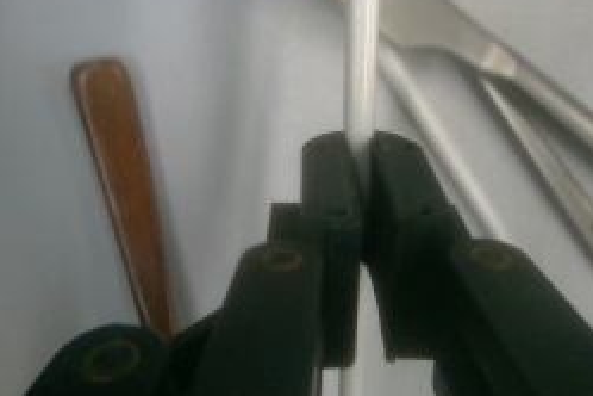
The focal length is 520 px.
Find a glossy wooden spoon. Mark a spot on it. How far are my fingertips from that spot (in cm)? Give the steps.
Where the fingertips would meet: pixel (351, 169), depth: about 11.2 cm
Glossy wooden spoon: pixel (98, 79), depth: about 14.3 cm
Forward = object depth - fingertip depth = 14.3 - 11.2 = 3.1 cm
Right of the fingertips: about -6.8 cm
Down from the fingertips: about -2.3 cm
Distance = sqrt(forward^2 + right^2 + down^2) = sqrt(3.1^2 + (-6.8)^2 + (-2.3)^2) = 7.8 cm
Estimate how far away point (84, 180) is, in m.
0.153
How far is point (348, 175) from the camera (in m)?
0.084
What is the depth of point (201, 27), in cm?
15.5
